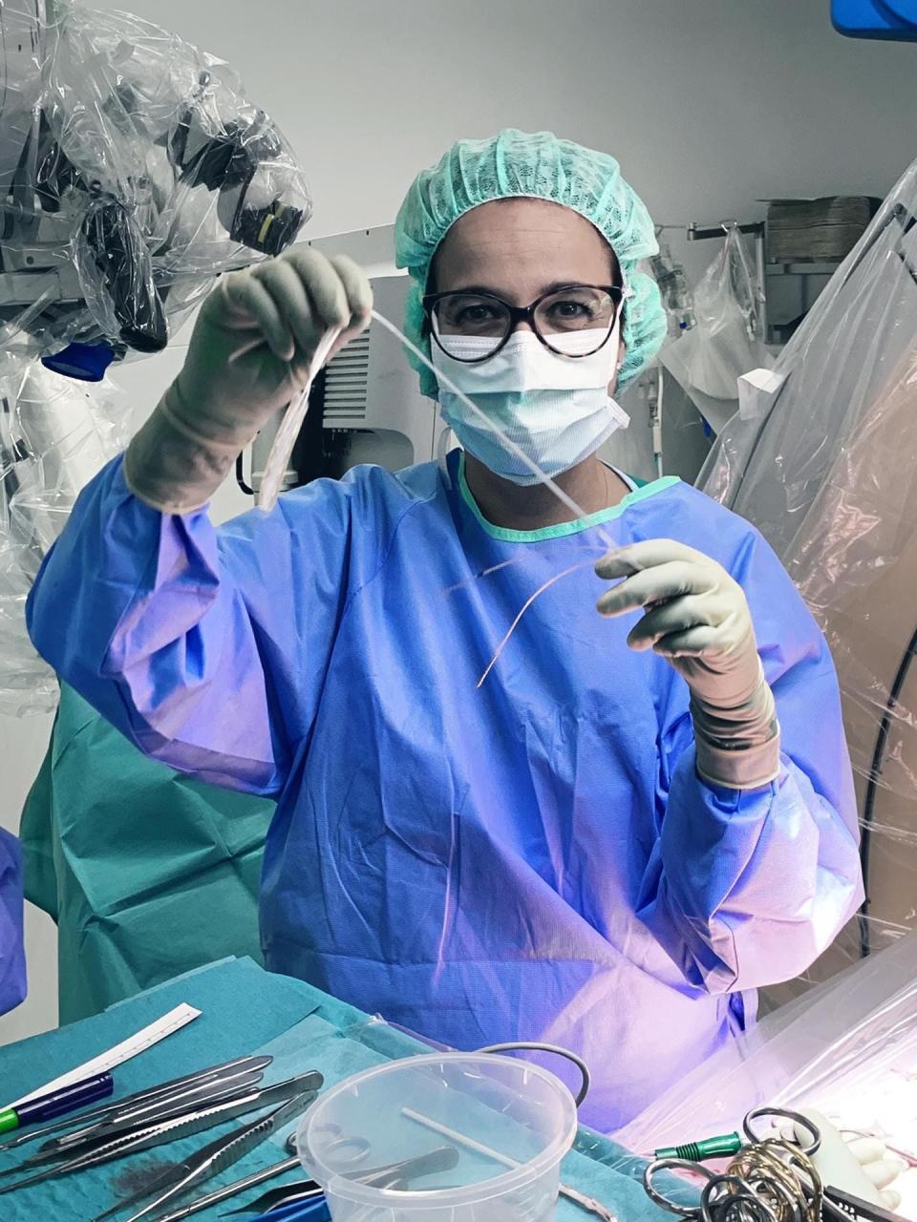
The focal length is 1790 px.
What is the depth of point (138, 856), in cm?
163.9
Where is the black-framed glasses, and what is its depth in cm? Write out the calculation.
Pixel: (541, 317)
Endpoints: (428, 324), (616, 314)
Apparent span = √((616 - 428)² + (324 - 314)²) = 188 px
Actual span ≈ 14.0 cm
Distance from the camera = focal length · actual span / apparent span = 1790 · 14.0 / 188 = 133.3 cm
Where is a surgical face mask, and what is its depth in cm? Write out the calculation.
Pixel: (531, 400)
Endpoints: (440, 392), (621, 407)
Apparent span = √((621 - 440)² + (407 - 392)²) = 182 px
Actual span ≈ 13.4 cm
Distance from the camera = focal length · actual span / apparent span = 1790 · 13.4 / 182 = 131.8 cm
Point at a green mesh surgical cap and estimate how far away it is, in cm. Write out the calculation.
Pixel: (532, 181)
Endpoints: (410, 191), (651, 254)
Apparent span = √((651 - 410)² + (254 - 191)²) = 249 px
Actual span ≈ 19.2 cm
Distance from the camera = focal length · actual span / apparent span = 1790 · 19.2 / 249 = 138.0 cm
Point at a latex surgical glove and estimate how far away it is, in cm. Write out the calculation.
Pixel: (243, 370)
Endpoints: (139, 497), (340, 256)
Apparent span = √((340 - 139)² + (497 - 256)²) = 314 px
Actual span ≈ 19.5 cm
Distance from the camera = focal length · actual span / apparent span = 1790 · 19.5 / 314 = 111.2 cm
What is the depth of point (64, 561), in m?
1.167
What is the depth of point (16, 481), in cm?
151.8
